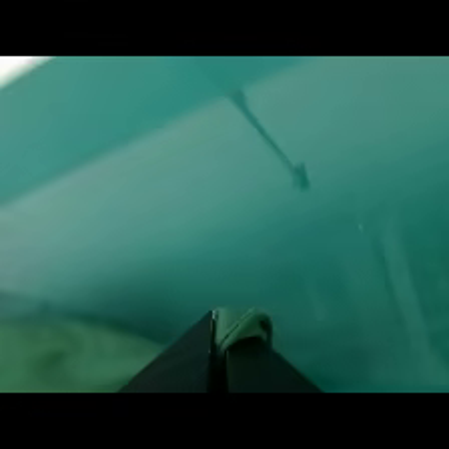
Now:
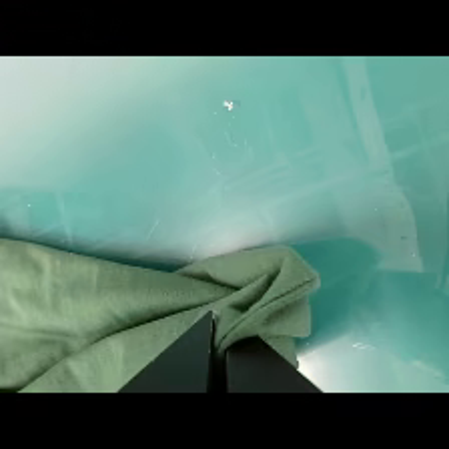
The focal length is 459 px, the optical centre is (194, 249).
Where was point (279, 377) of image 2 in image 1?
on the gripper
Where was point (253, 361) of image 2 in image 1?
on the gripper
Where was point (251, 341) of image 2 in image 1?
on the gripper
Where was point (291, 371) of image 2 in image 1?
on the gripper
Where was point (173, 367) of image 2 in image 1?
on the gripper
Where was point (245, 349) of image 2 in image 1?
on the gripper
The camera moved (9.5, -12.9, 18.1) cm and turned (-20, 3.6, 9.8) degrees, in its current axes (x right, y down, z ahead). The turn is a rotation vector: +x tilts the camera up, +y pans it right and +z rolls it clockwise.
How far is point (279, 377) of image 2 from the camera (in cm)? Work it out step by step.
Same point in image 1: it moves with the camera, so can't triangulate
Depth by eye ≈ 13.3 cm
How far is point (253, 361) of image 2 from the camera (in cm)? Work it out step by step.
Same point in image 1: it moves with the camera, so can't triangulate
Depth by eye ≈ 14.5 cm
